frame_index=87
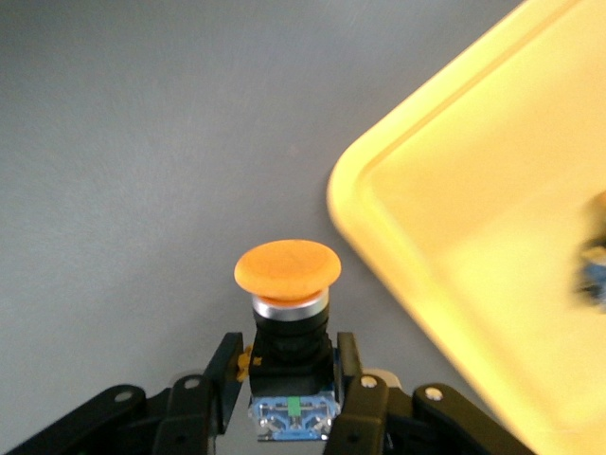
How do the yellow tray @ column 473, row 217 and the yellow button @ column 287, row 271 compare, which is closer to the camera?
the yellow button
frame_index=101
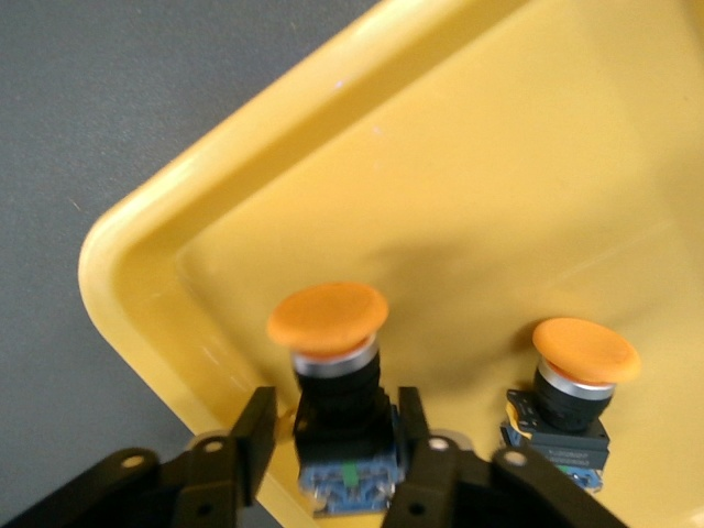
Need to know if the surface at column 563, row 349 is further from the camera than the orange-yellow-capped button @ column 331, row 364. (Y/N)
Y
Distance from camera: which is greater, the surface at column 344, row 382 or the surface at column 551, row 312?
the surface at column 551, row 312
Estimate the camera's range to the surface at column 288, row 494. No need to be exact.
19 centimetres
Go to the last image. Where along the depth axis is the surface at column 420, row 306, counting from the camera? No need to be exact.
19 centimetres
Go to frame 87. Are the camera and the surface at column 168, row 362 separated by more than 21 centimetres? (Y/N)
Y
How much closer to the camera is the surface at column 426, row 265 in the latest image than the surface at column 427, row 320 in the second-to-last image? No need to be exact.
6 centimetres
